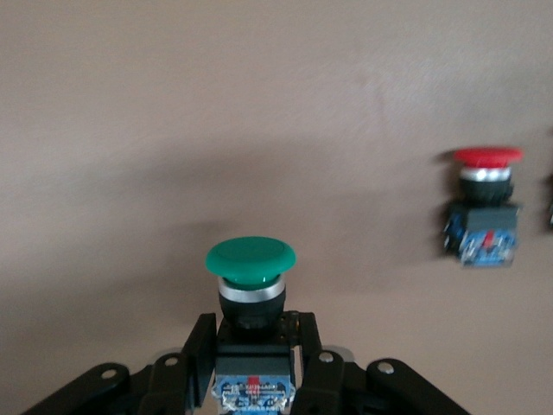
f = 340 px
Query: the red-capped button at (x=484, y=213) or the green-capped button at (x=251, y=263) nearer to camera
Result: green-capped button
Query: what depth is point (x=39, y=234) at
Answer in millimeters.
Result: 257
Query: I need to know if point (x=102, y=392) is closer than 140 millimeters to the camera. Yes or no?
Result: Yes
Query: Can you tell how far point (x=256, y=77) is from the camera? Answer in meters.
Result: 0.226
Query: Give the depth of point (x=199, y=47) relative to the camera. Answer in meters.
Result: 0.223
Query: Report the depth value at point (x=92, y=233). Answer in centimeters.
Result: 25.5
